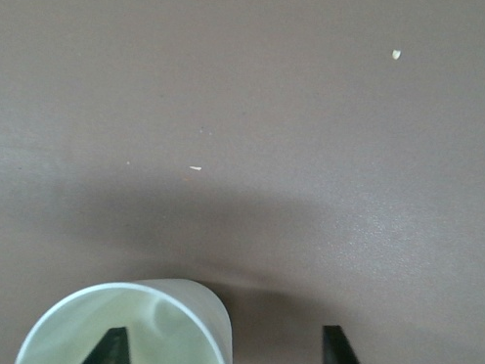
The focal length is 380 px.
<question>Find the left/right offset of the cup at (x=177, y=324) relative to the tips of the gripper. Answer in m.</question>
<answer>0.029 m left.</answer>
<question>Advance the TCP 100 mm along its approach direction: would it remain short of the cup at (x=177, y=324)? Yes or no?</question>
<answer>No.</answer>
